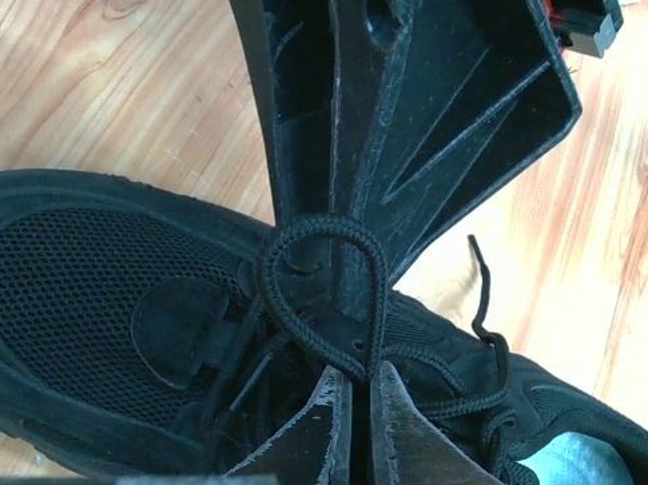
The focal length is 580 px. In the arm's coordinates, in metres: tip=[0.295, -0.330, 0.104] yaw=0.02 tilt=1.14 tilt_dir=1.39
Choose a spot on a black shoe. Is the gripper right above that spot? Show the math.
Black shoe: at (131, 340)
Spot straight below the gripper: (266, 391)
Gap right in the picture ≈ -0.055 m
Gap up in the picture ≈ 0.007 m
Picture right, in the arm's axes = (cos(yaw), sin(yaw)) = (cos(0.02), sin(0.02)) = (1.000, 0.020)
Picture up, in the arm's axes = (-sin(yaw), cos(yaw)) = (-0.020, 1.000)
Move = gap right × picture right + gap up × picture up = -0.055 × (1.000, 0.020) + 0.007 × (-0.020, 1.000) = (-0.055, 0.006) m
Goal = tip + move = (0.295, -0.330) + (-0.055, 0.006) = (0.240, -0.324) m
Length of the move = √((-0.055)² + 0.006²) = 0.055 m
Lined up (within 0.02 m)? 0.055 ≥ 0.02, so no
